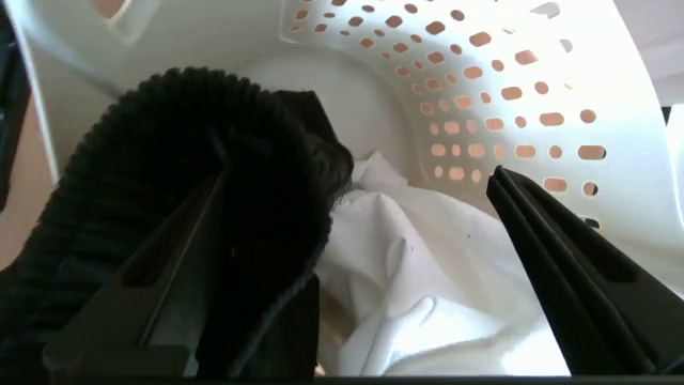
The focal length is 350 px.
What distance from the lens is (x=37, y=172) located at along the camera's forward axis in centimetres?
39.8

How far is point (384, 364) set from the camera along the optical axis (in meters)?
0.20

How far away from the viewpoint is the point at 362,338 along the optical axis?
0.22 meters
